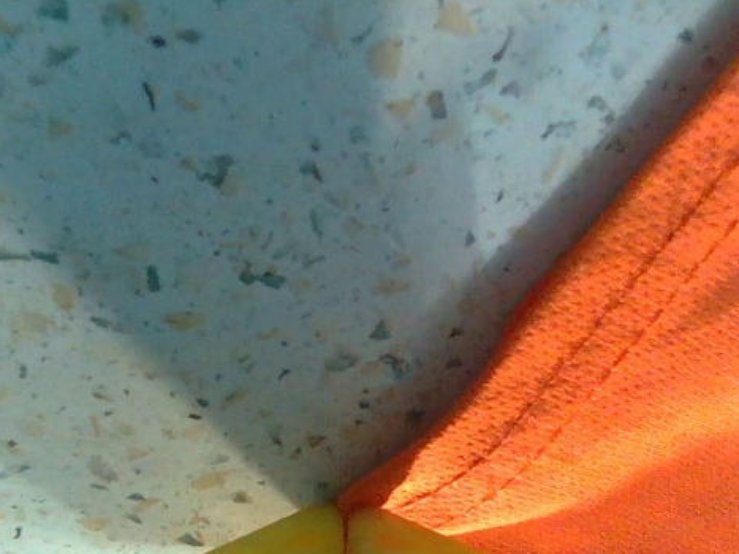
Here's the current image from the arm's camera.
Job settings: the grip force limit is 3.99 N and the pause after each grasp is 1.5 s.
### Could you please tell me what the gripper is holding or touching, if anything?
The edge of an orange fabric.

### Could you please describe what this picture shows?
A close-up shows orange stitched fabric lying on a pale speckled surface, with yellow gripper fingertips at the bottom edge and shadows across the scene.

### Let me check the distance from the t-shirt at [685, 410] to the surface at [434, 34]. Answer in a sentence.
The distance of the t-shirt at [685, 410] from the surface at [434, 34] is about 0.064 meters.

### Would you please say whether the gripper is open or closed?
The gripper appears closed, with its fingertips together.

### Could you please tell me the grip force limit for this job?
The grip force limit is 3.99 N.

